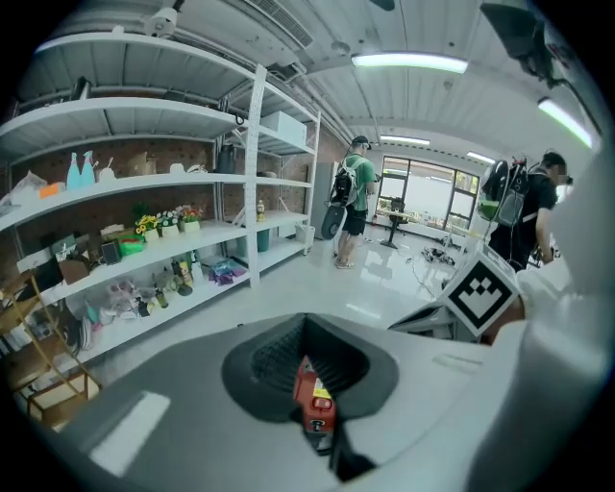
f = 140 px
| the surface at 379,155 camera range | 407 cm |
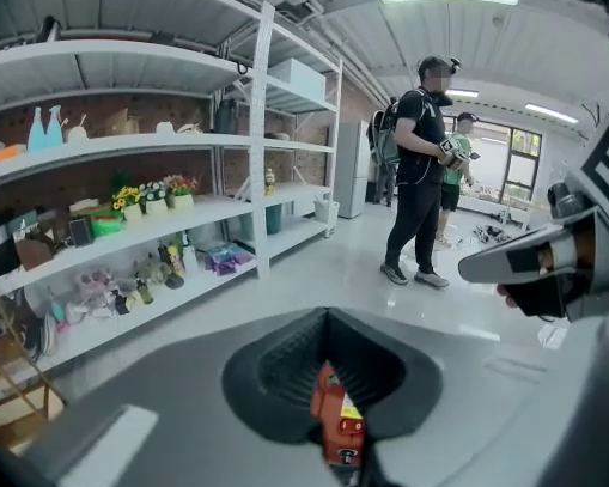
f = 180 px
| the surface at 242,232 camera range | 166 cm |
